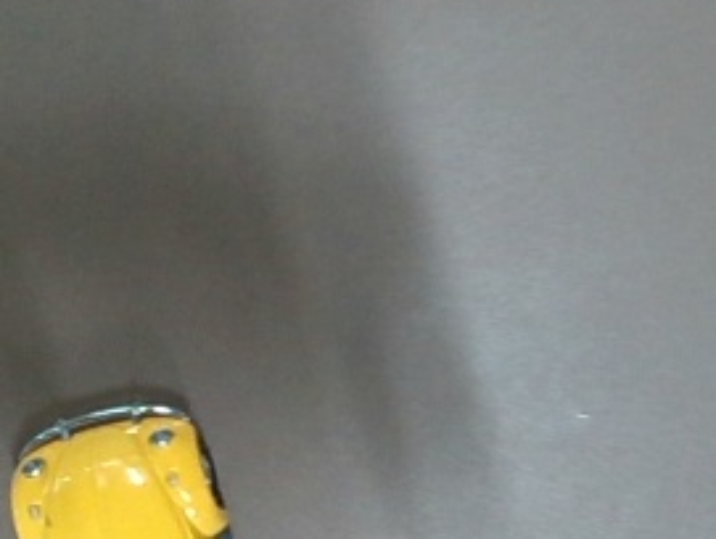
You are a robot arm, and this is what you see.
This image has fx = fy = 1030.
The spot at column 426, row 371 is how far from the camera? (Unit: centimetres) ~25.2 cm
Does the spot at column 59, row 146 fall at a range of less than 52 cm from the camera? Yes
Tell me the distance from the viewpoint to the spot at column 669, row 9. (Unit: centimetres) ~25.0 cm
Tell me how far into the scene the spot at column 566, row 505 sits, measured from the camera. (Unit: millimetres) ~254 mm
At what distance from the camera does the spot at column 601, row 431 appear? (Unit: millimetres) ~253 mm
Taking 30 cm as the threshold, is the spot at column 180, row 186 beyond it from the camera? No
